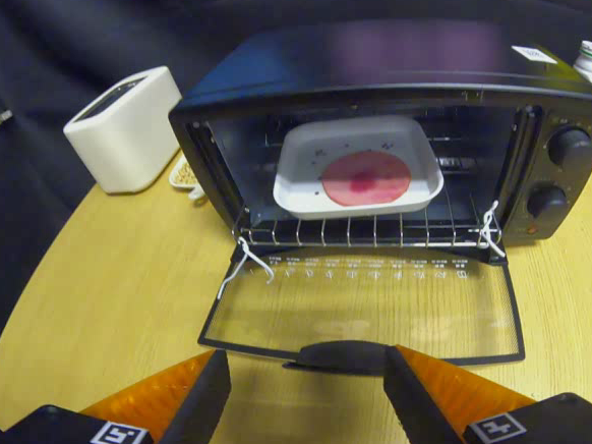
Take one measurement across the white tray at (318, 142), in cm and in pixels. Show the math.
Physical size ≈ 14.8 cm
Opposite edges: (276, 173), (436, 160)
Size in pixels = √((436 - 276)² + (173 - 160)²) = 161 px
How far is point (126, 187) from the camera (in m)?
0.474
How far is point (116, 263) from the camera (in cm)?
38.7
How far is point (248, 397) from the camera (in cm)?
24.6
